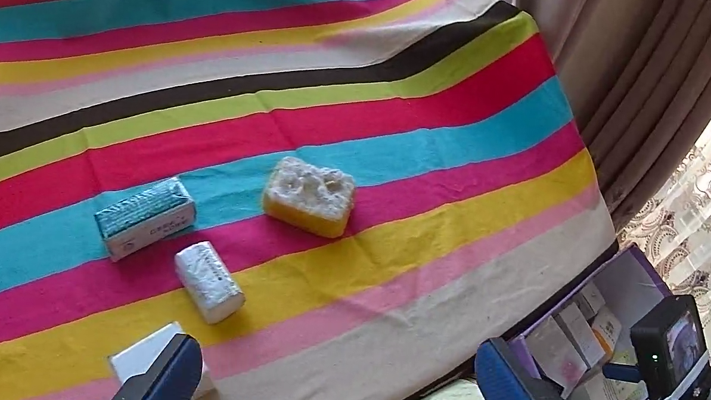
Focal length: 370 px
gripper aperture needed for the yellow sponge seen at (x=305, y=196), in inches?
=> I'd put it at 2.5 in.
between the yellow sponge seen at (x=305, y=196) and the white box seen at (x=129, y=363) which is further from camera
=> Looks like the yellow sponge.
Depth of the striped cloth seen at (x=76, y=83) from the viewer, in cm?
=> Roughly 34.2 cm from the viewpoint.
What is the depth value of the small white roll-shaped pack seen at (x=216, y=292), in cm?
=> That's 20.5 cm.
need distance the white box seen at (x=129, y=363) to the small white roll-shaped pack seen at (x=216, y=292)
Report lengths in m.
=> Approximately 0.067 m.
